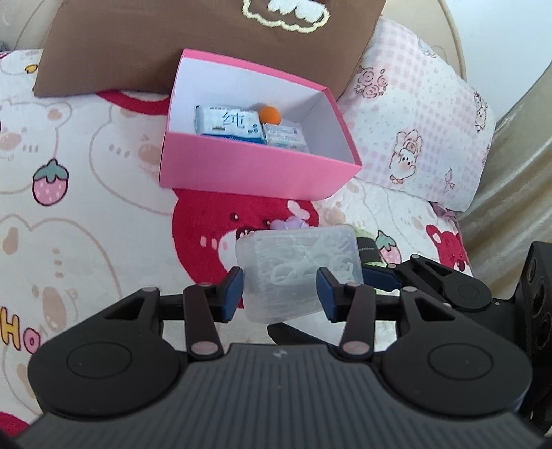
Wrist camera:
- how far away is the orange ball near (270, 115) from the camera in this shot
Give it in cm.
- Its depth is about 46.3 cm.
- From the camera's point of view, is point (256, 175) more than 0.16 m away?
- Yes.
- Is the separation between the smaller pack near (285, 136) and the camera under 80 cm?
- Yes.
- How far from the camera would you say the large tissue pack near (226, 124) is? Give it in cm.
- It's 41.7 cm away.
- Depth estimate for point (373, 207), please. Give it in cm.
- About 51.4 cm from the camera.
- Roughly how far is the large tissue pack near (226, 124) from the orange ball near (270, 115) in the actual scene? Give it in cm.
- The distance is about 9.3 cm.
